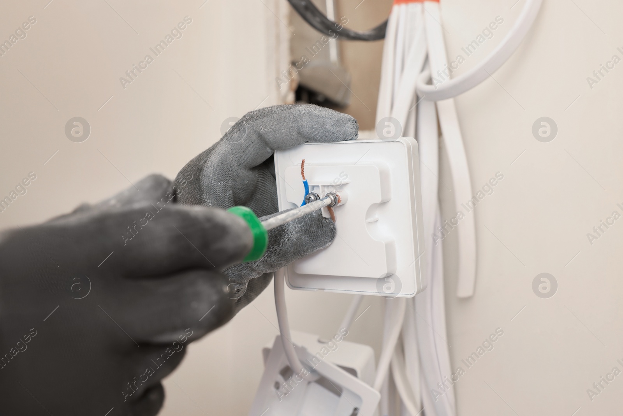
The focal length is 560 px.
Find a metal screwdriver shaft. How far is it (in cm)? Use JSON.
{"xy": [300, 211], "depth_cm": 29.8}
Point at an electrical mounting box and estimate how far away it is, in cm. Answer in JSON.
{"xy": [359, 216], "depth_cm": 33.3}
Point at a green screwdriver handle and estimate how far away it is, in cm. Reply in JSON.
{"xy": [255, 231], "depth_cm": 23.9}
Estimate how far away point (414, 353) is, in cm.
45.2
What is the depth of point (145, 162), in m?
0.47
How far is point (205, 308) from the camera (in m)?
0.22
